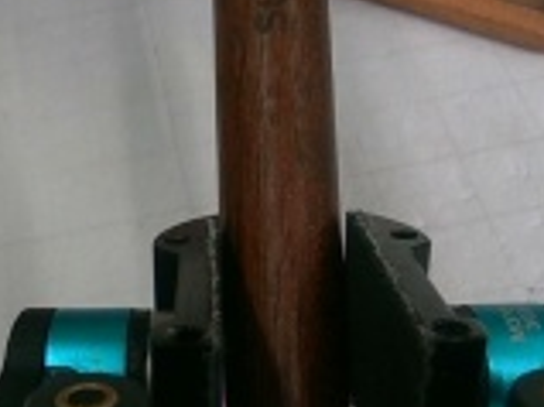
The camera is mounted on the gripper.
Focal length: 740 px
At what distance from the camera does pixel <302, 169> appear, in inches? 3.6 in
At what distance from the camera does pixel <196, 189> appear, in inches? 7.6 in
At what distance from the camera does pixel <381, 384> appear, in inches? 3.3 in
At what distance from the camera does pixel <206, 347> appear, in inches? 2.9 in
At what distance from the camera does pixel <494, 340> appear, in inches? 3.1 in
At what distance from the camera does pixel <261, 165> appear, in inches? 3.6 in
